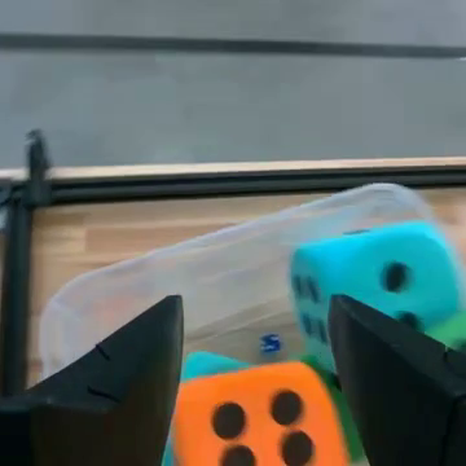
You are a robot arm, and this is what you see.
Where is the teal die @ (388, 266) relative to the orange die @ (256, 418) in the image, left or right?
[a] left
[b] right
b
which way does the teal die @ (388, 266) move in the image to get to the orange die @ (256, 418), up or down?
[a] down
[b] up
a
